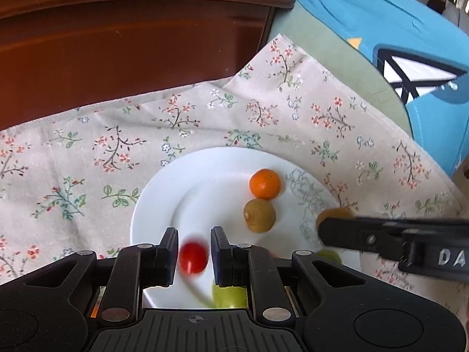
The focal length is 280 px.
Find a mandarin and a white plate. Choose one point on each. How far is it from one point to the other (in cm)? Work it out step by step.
Mandarin: at (264, 184), depth: about 23.9 cm
White plate: at (196, 193), depth: about 24.4 cm
Difference across the image: about 6.1 cm
Depth difference = 24.4 - 23.9 = 0.5 cm
Distance = sqrt(difference across the image^2 + depth difference^2) = sqrt(6.1^2 + 0.5^2) = 6.1 cm
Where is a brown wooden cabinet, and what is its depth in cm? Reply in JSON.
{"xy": [85, 60], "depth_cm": 24.8}
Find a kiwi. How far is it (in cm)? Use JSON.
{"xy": [260, 215], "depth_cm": 21.6}
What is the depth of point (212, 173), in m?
0.260
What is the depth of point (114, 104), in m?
0.302
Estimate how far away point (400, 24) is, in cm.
20.7
